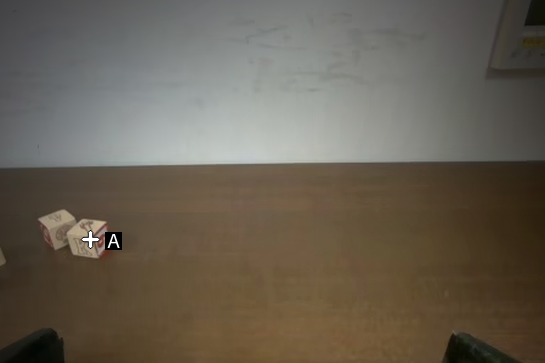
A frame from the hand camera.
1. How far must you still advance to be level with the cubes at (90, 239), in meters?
approximately 0.283 metres
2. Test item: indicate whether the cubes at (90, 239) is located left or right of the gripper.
left
